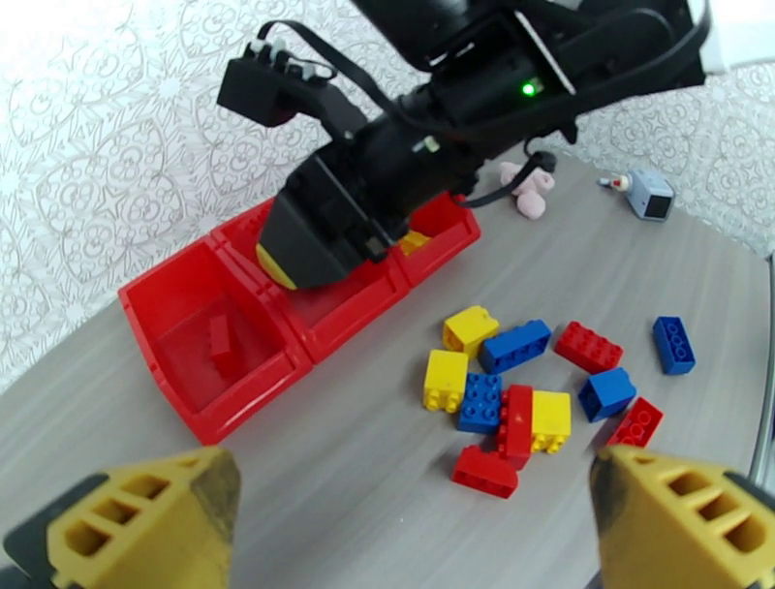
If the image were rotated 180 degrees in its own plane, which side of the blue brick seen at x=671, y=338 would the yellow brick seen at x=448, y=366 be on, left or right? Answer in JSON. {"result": "right"}
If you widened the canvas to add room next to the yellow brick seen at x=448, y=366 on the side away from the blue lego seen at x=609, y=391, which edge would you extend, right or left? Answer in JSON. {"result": "left"}
